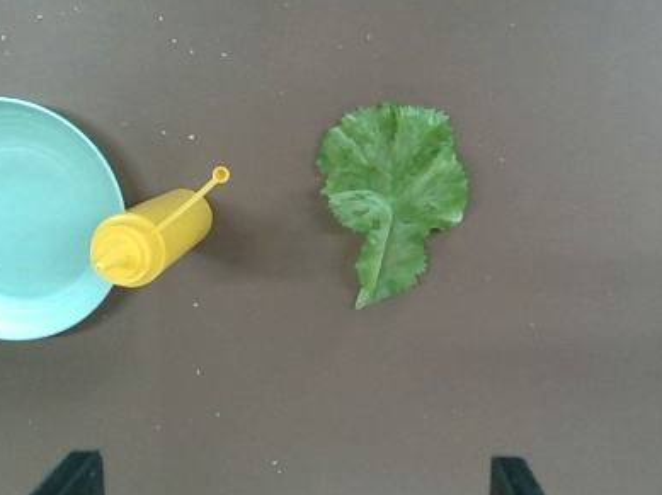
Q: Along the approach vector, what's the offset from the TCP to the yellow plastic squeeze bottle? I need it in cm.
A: Something like 23.9 centimetres.
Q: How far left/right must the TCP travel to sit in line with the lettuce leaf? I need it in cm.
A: Estimate: 5.2 centimetres right.
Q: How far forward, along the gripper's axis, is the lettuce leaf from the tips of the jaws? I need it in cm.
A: The lettuce leaf: 37.5 centimetres.
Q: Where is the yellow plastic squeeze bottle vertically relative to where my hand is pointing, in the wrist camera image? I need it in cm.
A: Nudge it 2.7 centimetres up.
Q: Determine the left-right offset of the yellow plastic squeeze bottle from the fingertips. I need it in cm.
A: 11.1 centimetres left or so.
